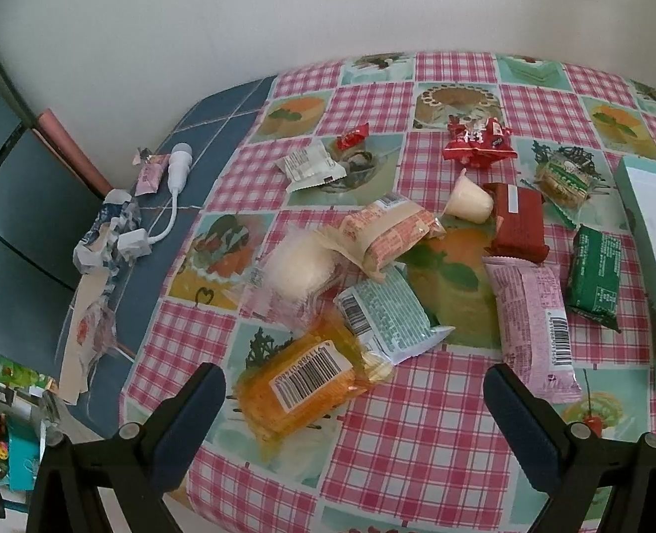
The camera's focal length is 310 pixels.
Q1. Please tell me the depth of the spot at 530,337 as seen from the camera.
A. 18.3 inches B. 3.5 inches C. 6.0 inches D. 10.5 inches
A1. C

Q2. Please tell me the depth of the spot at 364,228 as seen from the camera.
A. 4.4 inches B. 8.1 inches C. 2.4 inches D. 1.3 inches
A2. B

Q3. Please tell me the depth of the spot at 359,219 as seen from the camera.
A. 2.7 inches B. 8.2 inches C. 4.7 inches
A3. B

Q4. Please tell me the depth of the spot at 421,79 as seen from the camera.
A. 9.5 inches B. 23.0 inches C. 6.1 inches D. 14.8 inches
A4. D

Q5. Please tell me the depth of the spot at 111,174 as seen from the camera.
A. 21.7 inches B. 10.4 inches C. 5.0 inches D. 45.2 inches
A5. D

